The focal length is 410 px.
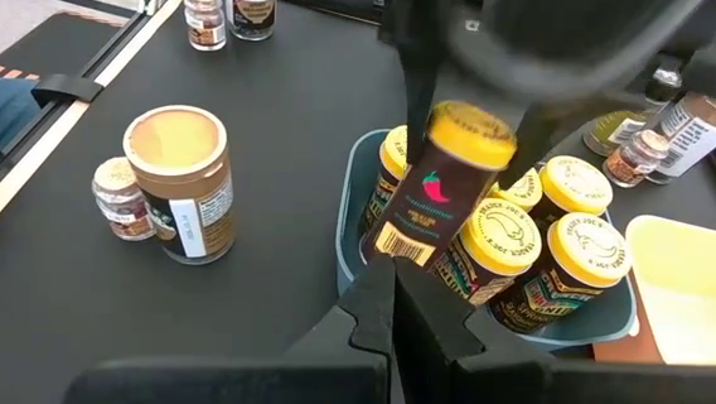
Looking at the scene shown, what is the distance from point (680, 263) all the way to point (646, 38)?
1.058ft

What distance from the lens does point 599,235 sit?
0.859ft

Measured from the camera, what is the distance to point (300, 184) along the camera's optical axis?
1.252 feet

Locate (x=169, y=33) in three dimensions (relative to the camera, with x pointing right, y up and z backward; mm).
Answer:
(-222, 198, -476)

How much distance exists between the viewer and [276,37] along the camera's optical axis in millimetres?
508

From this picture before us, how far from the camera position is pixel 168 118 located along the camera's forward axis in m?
0.26

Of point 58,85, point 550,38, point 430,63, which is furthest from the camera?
point 58,85

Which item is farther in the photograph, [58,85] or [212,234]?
[58,85]

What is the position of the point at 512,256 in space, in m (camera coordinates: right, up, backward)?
(0.090, -0.032, -0.239)

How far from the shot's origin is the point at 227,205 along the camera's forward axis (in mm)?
287

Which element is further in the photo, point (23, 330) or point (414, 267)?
point (23, 330)

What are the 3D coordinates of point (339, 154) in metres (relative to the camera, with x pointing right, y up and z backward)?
(-0.018, 0.048, -0.412)

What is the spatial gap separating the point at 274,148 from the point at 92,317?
0.21 m

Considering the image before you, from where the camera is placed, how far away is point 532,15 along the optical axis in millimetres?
122

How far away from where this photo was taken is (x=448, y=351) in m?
0.07

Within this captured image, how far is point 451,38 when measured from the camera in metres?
0.16

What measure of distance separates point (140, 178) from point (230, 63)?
271mm

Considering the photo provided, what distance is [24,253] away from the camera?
0.30m

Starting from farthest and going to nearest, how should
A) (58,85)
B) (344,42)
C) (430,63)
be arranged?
(344,42), (58,85), (430,63)

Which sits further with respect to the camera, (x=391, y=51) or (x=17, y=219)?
(x=391, y=51)

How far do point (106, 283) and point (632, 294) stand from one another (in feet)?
1.18

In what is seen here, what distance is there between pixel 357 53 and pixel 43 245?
0.39m

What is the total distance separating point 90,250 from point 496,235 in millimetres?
294
